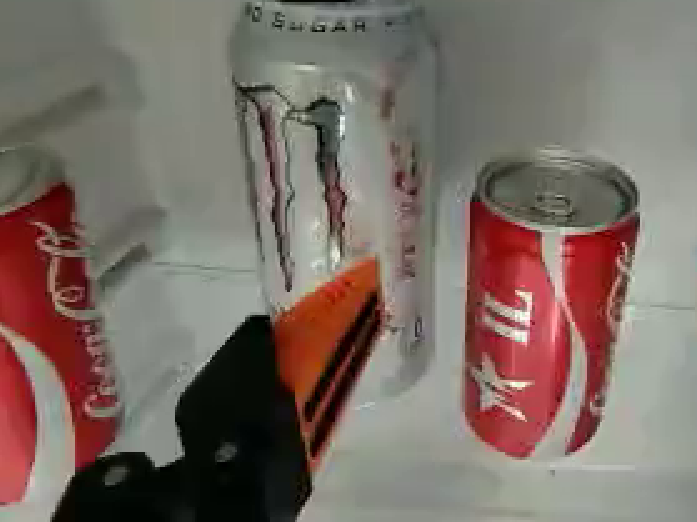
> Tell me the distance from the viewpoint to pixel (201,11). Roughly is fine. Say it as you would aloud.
twenty-nine centimetres
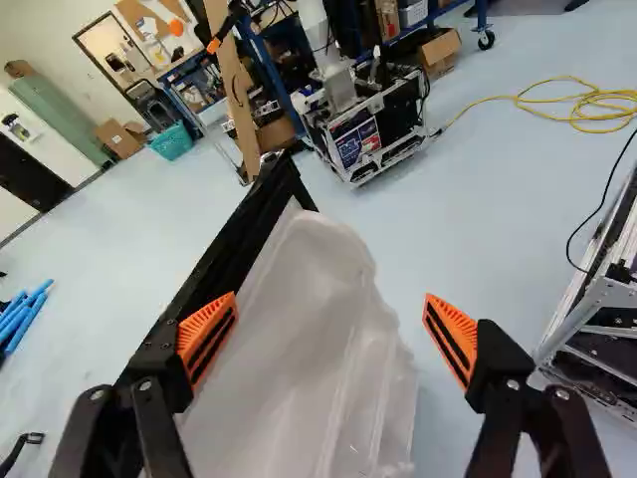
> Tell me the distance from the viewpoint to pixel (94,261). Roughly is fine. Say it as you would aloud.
two hundred thirty-three centimetres
